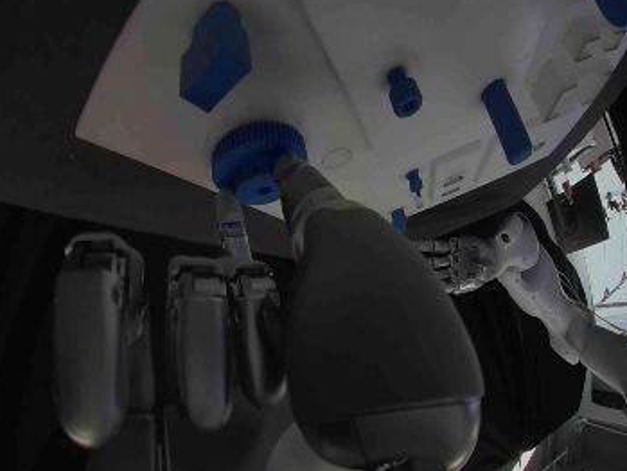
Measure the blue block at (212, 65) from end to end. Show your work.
Real span ≈ 2.6 cm
Edges: (192, 101), (240, 19)
Apparent span = sqrt((240 - 192)^2 + (101 - 19)^2) = 95 px
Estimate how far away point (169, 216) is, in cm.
20.2
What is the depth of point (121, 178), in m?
0.139
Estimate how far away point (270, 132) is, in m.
0.121
